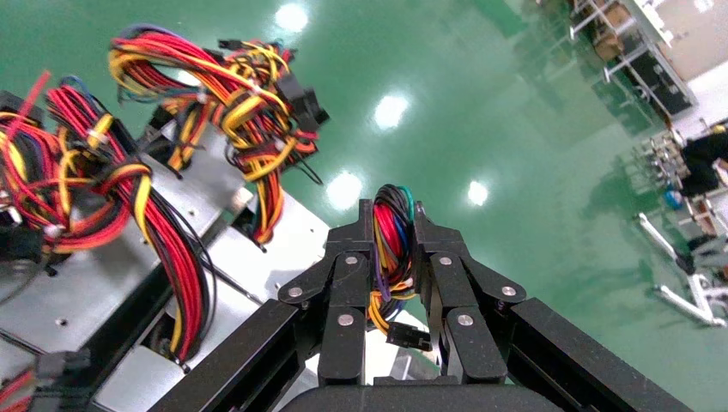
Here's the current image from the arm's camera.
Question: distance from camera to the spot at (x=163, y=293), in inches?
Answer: 8.5 inches

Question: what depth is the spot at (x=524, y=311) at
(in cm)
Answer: 9.0 centimetres

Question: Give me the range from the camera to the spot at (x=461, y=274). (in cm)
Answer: 10.3 centimetres

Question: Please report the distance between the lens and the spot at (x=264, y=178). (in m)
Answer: 0.243 metres

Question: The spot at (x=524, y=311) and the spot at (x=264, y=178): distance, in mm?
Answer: 190 millimetres

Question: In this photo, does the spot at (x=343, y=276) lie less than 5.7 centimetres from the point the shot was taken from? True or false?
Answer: false

